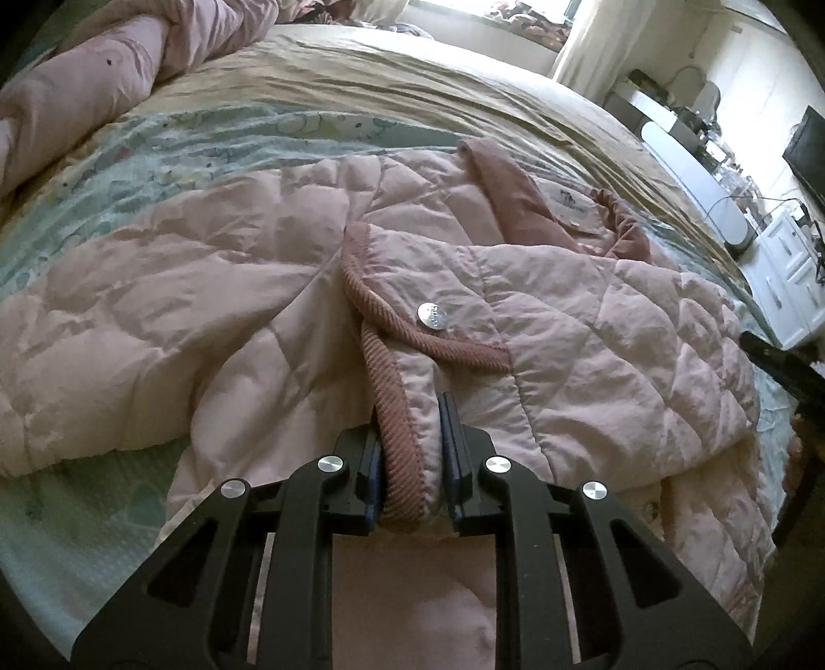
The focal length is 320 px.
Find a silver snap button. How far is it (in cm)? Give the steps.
Pixel: (431, 316)
Opposite edges: (417, 309), (447, 324)
Apparent size = √((447 - 417)² + (324 - 309)²) = 34 px
Physical size ≈ 1.4 cm
Depth = focal length × physical size / apparent size = 320 × 1.4 / 34 = 13.2 cm
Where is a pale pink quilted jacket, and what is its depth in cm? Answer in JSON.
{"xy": [268, 288], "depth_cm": 14.6}
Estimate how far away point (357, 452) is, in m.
0.087
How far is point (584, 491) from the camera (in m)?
0.062
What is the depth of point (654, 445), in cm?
12.5
